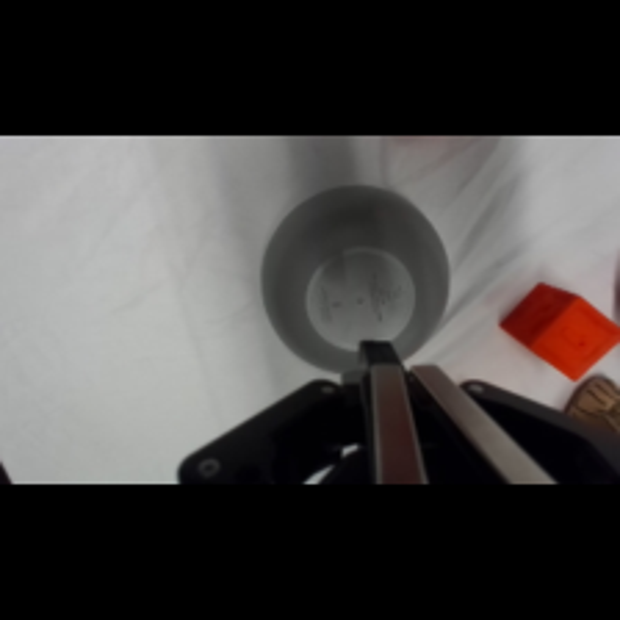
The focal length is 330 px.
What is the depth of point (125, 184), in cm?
30.1
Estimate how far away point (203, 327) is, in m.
0.337
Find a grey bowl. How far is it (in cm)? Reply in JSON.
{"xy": [347, 267], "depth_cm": 25.7}
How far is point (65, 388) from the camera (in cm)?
35.9
